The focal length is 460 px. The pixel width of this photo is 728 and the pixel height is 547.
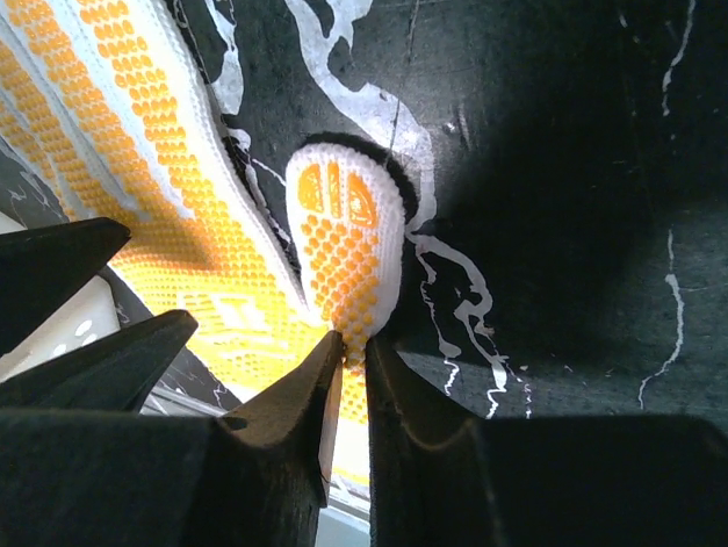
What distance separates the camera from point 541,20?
0.071m

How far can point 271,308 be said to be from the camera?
15.7cm

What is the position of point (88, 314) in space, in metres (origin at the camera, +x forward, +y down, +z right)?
(0.218, 0.020, -0.133)

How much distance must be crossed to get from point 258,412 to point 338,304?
0.195 feet

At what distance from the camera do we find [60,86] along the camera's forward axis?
0.421ft

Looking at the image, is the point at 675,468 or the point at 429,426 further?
the point at 429,426

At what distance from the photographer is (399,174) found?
0.338 ft

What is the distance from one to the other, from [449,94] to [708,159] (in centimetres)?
4.4

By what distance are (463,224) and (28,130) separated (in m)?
0.148

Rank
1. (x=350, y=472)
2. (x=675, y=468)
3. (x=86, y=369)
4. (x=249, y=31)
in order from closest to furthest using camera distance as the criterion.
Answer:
(x=675, y=468) < (x=249, y=31) < (x=86, y=369) < (x=350, y=472)

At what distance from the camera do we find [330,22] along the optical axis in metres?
0.088

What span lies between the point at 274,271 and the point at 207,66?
2.35 inches

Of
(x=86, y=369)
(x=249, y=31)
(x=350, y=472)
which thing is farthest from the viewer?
(x=350, y=472)

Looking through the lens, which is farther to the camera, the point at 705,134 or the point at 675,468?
the point at 705,134

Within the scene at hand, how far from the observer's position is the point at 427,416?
3.03 inches

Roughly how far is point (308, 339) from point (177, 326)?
0.143ft

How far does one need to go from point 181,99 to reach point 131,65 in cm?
1.5

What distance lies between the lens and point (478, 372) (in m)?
0.136

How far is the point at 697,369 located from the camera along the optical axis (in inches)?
3.92

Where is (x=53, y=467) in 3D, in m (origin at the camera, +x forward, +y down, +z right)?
(0.030, 0.013, -0.021)

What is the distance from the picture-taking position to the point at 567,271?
0.325 feet

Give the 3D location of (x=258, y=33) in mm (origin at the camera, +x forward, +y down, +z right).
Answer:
(96, -51, -22)

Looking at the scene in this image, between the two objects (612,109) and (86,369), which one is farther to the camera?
(86,369)
